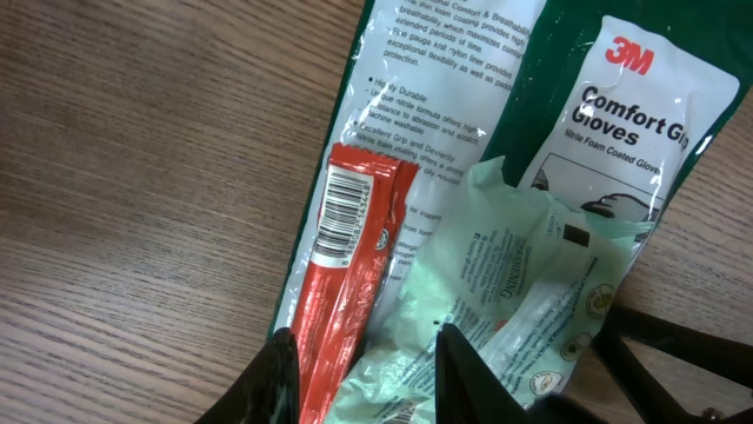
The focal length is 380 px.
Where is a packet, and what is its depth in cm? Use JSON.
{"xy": [370, 178], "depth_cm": 12.8}
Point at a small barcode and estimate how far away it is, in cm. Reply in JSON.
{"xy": [344, 212], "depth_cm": 12.8}
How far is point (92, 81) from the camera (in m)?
0.137
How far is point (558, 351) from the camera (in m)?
0.138
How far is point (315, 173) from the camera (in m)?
0.148
